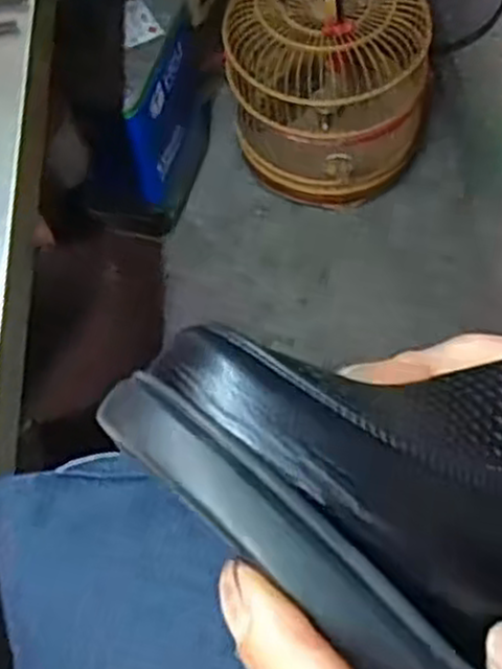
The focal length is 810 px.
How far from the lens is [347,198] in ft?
4.744

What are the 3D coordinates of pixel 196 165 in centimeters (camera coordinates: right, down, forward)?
(-10.1, -31.0, 146.1)

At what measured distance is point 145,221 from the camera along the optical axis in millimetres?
1465

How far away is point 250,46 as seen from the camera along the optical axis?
1284 mm

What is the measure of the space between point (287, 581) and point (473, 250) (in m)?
1.277

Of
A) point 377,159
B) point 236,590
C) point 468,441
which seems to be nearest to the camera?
point 236,590

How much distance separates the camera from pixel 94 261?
144.9cm

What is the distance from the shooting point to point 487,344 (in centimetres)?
31.8

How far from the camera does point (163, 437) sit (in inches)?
8.01

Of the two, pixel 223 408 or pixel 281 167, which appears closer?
pixel 223 408

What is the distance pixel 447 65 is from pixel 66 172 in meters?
0.922

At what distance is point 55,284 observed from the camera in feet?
4.654

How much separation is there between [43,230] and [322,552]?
1.296 meters

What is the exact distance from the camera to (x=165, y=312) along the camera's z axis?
1.435 m

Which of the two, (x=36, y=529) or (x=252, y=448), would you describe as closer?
(x=252, y=448)

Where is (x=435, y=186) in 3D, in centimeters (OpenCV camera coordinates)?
(34.7, -27.8, 148.3)

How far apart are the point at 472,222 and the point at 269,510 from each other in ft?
4.309

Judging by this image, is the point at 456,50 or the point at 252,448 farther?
the point at 456,50

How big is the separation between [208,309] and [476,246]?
480mm

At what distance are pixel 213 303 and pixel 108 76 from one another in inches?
17.52

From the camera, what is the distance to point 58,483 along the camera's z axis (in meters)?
0.473

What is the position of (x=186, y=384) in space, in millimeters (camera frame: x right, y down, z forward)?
(-16, 11, 214)

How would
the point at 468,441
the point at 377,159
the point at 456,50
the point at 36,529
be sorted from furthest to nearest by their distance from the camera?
the point at 456,50, the point at 377,159, the point at 36,529, the point at 468,441
